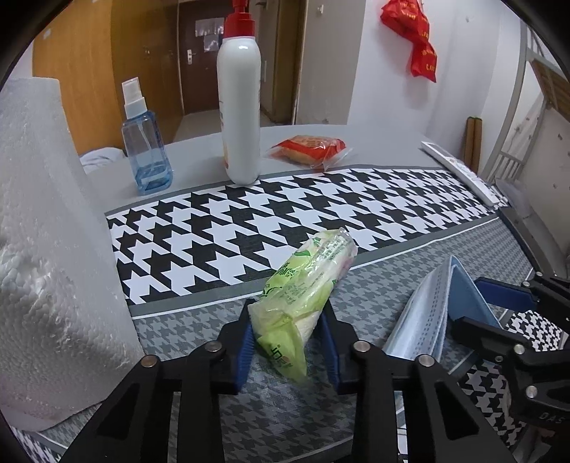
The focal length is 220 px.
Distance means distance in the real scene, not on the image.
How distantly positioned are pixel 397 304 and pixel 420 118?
166.6 cm

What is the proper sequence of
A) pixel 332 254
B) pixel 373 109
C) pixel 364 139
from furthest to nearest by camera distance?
pixel 373 109 → pixel 364 139 → pixel 332 254

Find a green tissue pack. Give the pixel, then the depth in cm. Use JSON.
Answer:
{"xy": [303, 289], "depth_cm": 10.2}

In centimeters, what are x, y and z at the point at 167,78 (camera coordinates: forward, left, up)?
(162.9, 134.0, 189.3)

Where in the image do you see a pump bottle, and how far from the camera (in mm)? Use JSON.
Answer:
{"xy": [239, 107], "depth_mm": 151}

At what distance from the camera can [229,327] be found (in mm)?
92

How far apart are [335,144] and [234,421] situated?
27.7 centimetres

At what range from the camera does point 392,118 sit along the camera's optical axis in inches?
44.63

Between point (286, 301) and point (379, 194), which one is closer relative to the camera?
point (286, 301)

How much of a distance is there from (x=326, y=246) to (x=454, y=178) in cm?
33.4

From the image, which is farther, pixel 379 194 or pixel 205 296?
pixel 379 194

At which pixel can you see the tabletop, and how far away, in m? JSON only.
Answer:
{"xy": [374, 142], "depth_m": 0.324}

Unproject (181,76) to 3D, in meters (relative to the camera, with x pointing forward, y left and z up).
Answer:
(2.259, 1.591, 2.594)

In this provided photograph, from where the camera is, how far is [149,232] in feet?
0.550

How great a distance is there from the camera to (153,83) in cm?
121.2

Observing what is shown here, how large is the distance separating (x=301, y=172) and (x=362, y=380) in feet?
0.712

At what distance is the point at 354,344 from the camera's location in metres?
0.077

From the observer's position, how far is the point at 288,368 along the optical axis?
93 mm

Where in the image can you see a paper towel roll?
(46, 249)

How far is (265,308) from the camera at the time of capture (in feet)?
0.312

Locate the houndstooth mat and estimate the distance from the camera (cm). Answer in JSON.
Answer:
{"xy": [249, 221], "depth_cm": 18.1}

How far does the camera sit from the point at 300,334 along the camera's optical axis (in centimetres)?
9.1
